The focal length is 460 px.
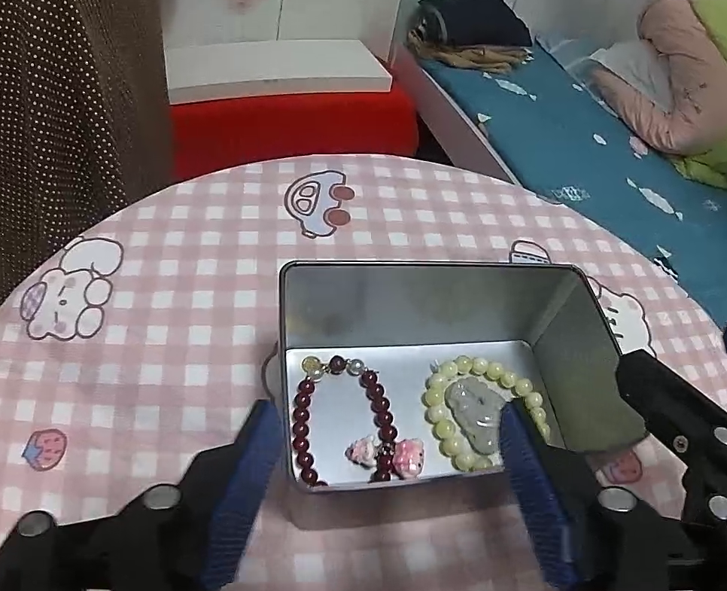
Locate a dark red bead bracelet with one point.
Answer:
[302,427]

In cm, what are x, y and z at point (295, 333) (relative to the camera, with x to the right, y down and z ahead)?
(-3.3, 1.9, 22.4)

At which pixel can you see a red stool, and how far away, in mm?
(292, 126), 1159 mm

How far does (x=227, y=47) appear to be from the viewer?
121.0cm

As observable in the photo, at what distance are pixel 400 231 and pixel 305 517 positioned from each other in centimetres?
20.0

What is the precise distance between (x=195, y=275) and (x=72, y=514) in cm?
15.2

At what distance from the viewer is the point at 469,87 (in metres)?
1.142

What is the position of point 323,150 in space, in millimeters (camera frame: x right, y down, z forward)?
(-115, -401, 1250)

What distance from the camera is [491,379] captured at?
0.237 metres

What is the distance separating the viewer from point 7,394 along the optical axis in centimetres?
19.4

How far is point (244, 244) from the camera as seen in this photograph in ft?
0.931

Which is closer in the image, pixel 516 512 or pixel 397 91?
pixel 516 512

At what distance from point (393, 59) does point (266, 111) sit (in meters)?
0.550

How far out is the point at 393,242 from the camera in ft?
0.993

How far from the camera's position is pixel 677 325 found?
0.294 m

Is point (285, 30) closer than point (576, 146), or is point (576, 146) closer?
point (576, 146)

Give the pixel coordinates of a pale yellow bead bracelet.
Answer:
(435, 397)

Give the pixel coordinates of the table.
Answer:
(149, 389)

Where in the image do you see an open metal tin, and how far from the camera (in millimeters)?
(571, 367), 217 millimeters

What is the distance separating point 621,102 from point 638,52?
19.6 cm

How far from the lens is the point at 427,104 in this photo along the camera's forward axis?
1250mm

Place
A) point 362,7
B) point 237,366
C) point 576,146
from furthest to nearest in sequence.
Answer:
point 362,7 → point 576,146 → point 237,366
